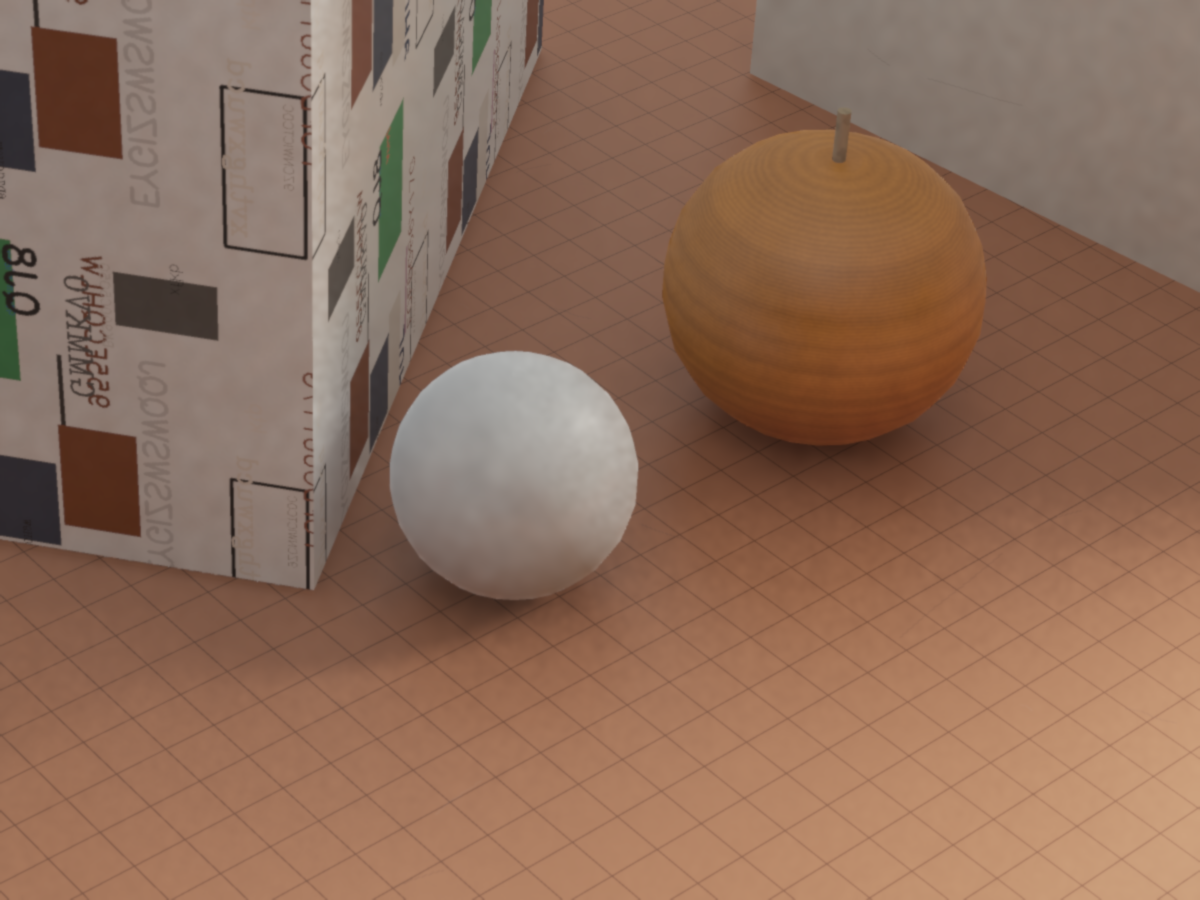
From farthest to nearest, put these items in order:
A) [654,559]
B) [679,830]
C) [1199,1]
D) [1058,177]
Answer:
[1058,177] > [1199,1] > [654,559] > [679,830]

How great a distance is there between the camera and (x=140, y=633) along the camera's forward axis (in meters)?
0.513

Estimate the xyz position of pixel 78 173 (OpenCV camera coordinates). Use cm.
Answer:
(-8.3, -4.4, 48.1)

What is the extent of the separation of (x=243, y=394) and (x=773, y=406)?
10.0cm

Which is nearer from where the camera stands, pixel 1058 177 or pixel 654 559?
pixel 654 559

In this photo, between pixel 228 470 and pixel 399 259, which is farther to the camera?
pixel 399 259

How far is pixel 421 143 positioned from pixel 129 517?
91mm

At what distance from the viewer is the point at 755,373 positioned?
21.22 inches

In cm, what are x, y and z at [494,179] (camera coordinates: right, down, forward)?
(-2.2, -5.7, 63.6)

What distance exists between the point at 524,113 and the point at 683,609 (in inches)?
6.70

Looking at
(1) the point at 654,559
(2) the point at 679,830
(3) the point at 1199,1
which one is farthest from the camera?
(3) the point at 1199,1

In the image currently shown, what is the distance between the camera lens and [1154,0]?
0.593m

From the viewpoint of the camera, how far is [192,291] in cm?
49.0

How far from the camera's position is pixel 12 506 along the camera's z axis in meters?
0.525

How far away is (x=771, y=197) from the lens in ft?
1.763

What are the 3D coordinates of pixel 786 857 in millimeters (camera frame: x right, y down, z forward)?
(30, 65, 478)

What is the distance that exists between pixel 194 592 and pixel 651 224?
0.149 m

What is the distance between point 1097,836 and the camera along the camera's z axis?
485 millimetres

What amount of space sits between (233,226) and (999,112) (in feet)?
0.691

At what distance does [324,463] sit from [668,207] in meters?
0.141

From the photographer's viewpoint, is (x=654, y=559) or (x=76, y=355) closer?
(x=76, y=355)

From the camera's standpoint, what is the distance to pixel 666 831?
481 millimetres

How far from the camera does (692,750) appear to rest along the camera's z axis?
0.497 meters
